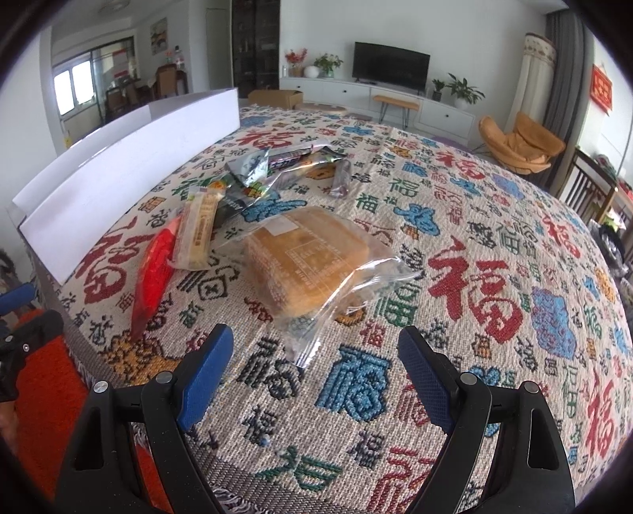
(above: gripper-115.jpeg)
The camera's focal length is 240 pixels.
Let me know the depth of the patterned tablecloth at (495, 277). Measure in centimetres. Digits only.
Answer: 21.6
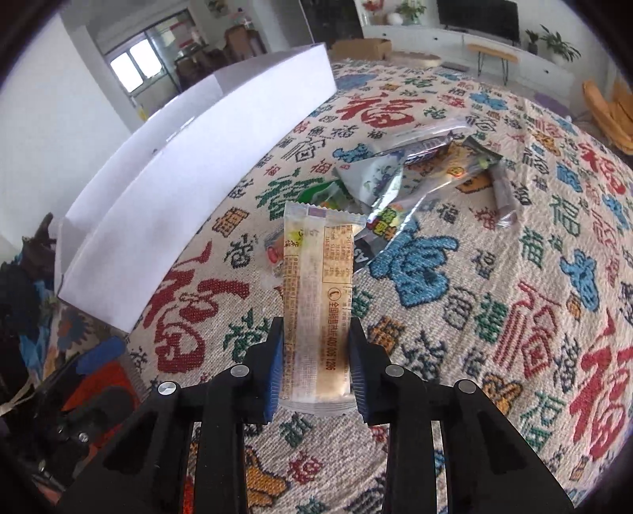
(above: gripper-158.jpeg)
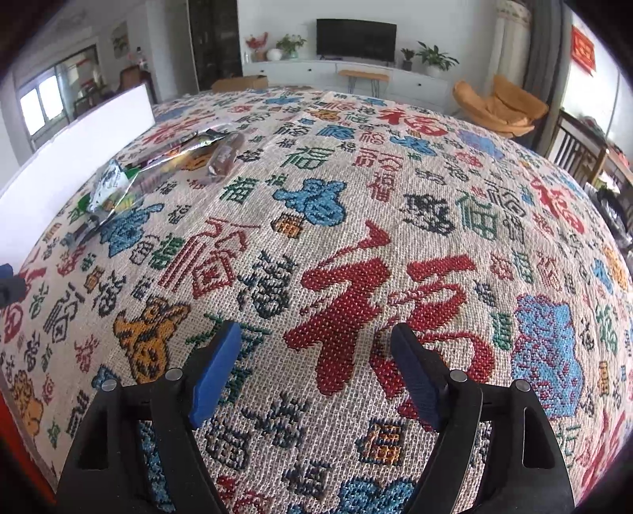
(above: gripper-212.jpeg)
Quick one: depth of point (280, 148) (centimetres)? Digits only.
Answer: 24.8
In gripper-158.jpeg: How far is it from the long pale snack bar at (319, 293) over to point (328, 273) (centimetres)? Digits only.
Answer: 0.9
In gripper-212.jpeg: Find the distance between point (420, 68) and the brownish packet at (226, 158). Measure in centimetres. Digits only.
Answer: 276.9
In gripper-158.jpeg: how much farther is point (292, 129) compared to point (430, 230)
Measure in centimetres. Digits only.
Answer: 13.9
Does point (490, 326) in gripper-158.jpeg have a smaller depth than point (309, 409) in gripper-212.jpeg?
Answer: no
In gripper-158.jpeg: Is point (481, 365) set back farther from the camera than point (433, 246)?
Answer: no
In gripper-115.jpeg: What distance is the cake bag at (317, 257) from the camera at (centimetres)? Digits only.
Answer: 15.1
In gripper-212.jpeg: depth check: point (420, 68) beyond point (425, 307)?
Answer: yes
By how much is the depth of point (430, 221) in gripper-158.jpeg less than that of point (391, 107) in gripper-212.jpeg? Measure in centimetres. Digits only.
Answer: 18.7
